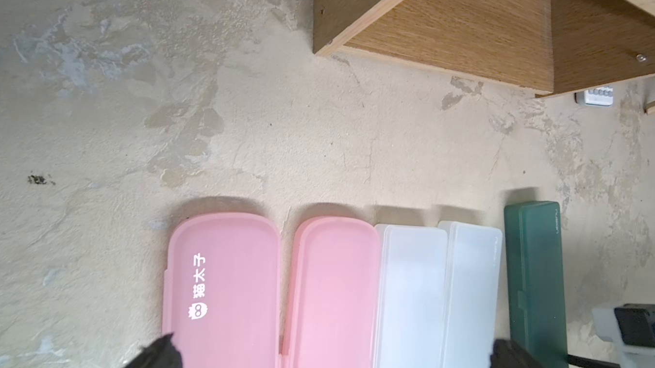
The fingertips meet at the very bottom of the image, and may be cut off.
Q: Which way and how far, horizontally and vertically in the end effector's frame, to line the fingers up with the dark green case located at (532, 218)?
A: Right: 21.8 cm / down: 12.4 cm
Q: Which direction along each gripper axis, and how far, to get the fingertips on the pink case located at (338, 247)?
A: Left: 0.2 cm / down: 8.2 cm / forward: 14.8 cm
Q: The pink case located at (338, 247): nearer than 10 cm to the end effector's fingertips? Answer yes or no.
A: No
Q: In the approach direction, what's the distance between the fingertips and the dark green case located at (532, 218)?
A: 24.5 cm
